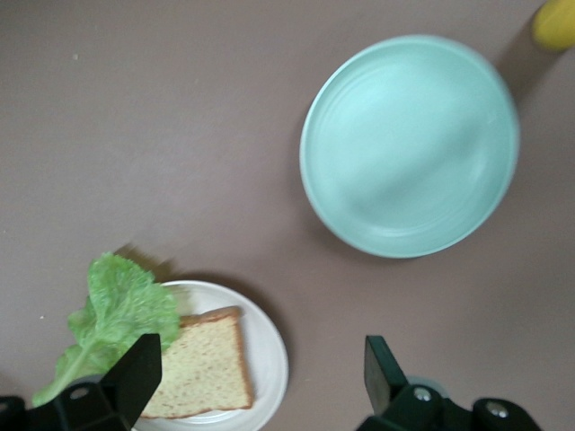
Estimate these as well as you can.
The answer for where the yellow squeeze bottle is vertically in the image relative to the mint green plate at (410, 136) is up.
With the camera unmoved, the horizontal direction the mint green plate at (410, 136) must move in to be centred is left.
Considering only the image's vertical axis, the way the bread slice lies from the yellow squeeze bottle is down.
Seen from the camera, the offset of the mint green plate at (410, 136) from the lettuce leaf at (128, 305) is 27.1 centimeters right, 16.3 centimeters up and 0.3 centimeters forward.
Horizontal side of the yellow squeeze bottle where the fingertips appear: left
If the yellow squeeze bottle were picked up and set down at the bread slice, it would have traveled across the image to the left.
